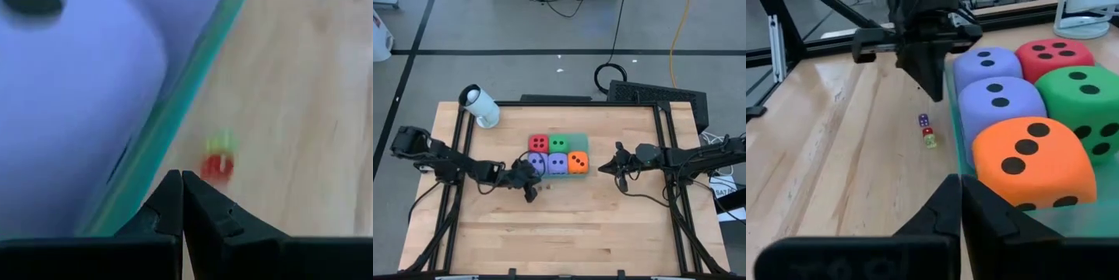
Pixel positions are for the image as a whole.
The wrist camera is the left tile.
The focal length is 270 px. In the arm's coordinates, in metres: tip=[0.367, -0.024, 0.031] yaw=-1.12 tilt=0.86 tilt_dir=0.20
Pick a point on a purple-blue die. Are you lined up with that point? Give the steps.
Purple-blue die: at (13, 106)
Going straight down, the gripper lands at: (159, 198)
Gap right in the picture ≈ -0.077 m
Gap up in the picture ≈ 0.043 m
Picture right, in the arm's axes = (cos(yaw), sin(yaw)) = (cos(-1.12), sin(-1.12)) = (0.436, -0.900)
Picture up, in the arm's axes = (-sin(yaw), cos(yaw)) = (0.900, 0.436)
Move = gap right · picture right + gap up · picture up = -0.077 · (0.436, -0.900) + 0.043 · (0.900, 0.436) = (0.005, 0.088) m
Target = tip + move = (0.367, -0.024) + (0.005, 0.088) = (0.372, 0.064) m
Distance to move = √(0.005² + 0.088²) = 0.088 m
Lined up (within 0.02 m)? 0.088 ≥ 0.02, so no
